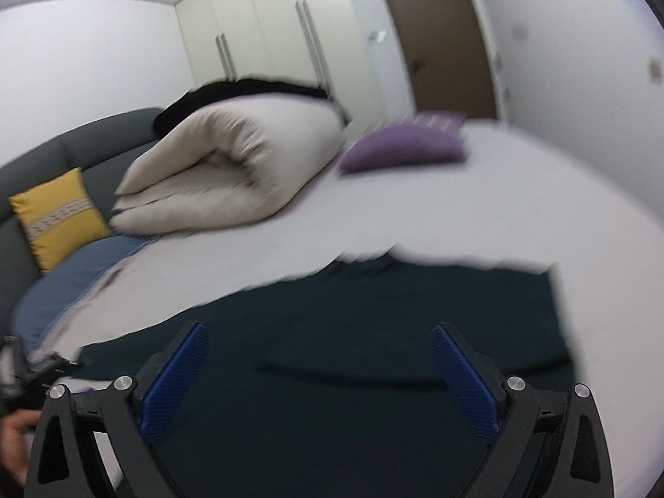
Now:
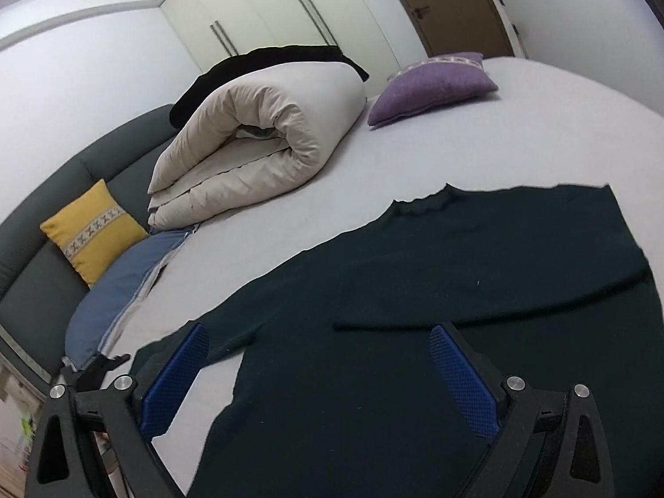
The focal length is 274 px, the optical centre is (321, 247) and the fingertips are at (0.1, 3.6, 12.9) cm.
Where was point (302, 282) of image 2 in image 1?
[238, 320]
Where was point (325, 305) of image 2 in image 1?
[260, 346]
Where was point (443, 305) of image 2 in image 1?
[371, 362]
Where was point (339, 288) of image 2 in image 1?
[269, 333]
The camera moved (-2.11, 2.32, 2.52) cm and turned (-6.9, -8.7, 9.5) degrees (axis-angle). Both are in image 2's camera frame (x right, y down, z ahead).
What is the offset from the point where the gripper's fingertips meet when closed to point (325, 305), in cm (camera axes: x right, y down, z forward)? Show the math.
Same point in image 1: (260, 346)
Lens distortion: too large to triangulate
Depth: about 33.8 cm
Right of the camera = (x - centre x) * depth / focal length = (325 - 321) * 33.8 / 274 = 0.5 cm
Down from the camera = (y - centre y) * depth / focal length = (305 - 247) * 33.8 / 274 = 7.2 cm
Offset = (right, down, depth) - fingertips = (0.5, 7.2, 33.8) - (0.1, 3.6, 12.9) = (0.4, 3.6, 20.9) cm
If I closed now, would that point be between the fingertips? no
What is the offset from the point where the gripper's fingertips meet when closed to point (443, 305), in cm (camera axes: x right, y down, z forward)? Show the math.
Same point in image 1: (371, 362)
Lens distortion: too large to triangulate
Depth: about 24.9 cm
Right of the camera: about 12.1 cm
Down from the camera: about 5.7 cm
Offset = (right, down, depth) - fingertips = (12.1, 5.7, 24.9) - (0.1, 3.6, 12.9) = (12.0, 2.1, 12.0) cm
If I closed now, would that point be between the fingertips? no
